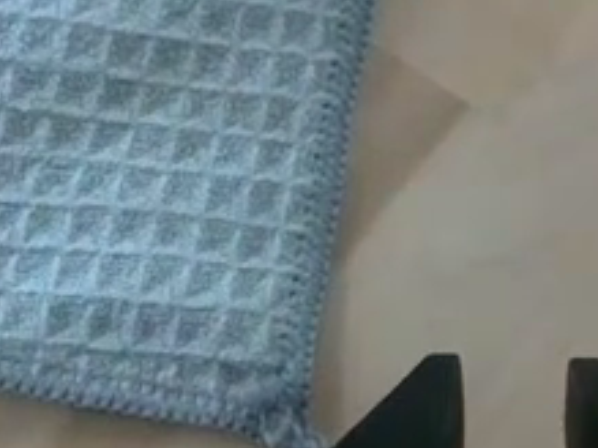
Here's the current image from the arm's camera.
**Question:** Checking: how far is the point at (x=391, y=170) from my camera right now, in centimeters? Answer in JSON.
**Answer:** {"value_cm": 15.7}

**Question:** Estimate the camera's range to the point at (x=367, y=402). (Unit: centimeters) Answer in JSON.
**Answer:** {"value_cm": 14.7}

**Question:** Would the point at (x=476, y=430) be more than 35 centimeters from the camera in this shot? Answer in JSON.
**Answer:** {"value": false}

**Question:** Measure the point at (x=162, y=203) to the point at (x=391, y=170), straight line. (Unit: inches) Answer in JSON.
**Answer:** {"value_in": 1.6}

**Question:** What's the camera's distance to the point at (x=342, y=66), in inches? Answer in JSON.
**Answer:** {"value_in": 6.1}

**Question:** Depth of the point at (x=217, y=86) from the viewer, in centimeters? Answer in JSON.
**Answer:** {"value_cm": 15.4}

